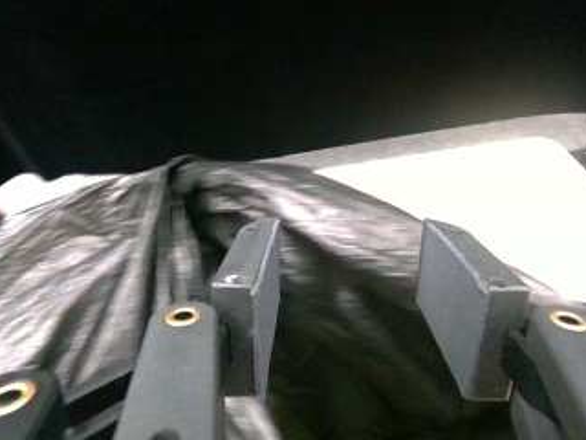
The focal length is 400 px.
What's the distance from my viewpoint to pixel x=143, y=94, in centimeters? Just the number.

112.4

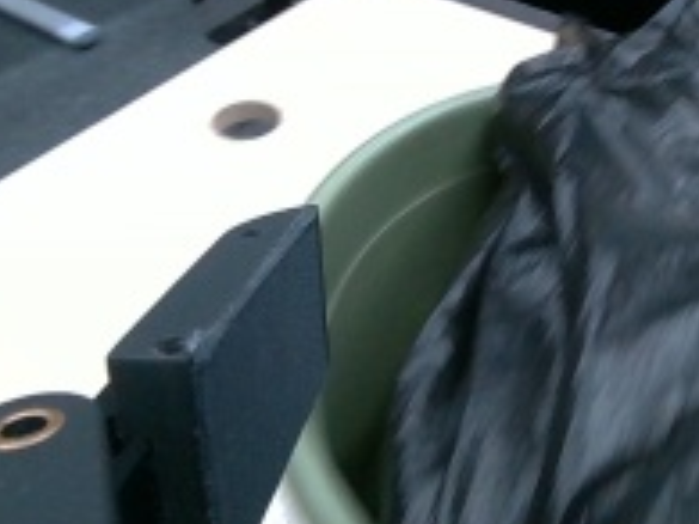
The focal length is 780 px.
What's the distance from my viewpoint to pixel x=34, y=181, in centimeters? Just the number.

56.4

